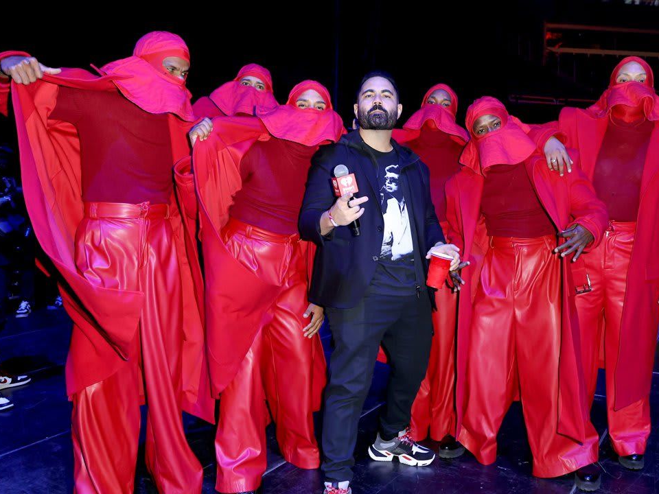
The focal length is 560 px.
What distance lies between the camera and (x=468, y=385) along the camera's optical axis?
285cm

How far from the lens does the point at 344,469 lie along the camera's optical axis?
8.08ft

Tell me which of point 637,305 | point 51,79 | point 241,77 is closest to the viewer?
point 51,79

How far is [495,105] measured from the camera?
2.82 metres

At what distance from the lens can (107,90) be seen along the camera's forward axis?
2.43 meters

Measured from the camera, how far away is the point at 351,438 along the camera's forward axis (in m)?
2.47

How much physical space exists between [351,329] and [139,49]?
1567mm

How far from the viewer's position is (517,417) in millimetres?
3484

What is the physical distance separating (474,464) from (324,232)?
1.51 meters

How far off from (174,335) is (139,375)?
0.87 feet

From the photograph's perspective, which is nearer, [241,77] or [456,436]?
[456,436]

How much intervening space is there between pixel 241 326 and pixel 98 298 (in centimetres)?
65

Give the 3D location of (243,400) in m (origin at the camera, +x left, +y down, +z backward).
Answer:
(0.40, 0.72, -2.63)

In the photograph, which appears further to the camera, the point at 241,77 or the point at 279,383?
the point at 241,77

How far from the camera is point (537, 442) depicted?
2715 mm

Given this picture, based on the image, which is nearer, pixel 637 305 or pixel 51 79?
pixel 51 79

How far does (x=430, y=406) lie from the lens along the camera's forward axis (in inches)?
123

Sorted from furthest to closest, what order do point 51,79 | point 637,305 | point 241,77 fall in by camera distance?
1. point 241,77
2. point 637,305
3. point 51,79

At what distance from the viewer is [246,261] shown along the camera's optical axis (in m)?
2.69

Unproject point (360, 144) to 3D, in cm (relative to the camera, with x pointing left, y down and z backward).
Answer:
(-14, -47, -253)

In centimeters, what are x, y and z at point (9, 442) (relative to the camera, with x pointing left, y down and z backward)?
(180, 110, -324)

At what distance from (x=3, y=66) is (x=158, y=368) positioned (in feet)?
4.46

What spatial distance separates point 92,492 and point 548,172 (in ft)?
8.23
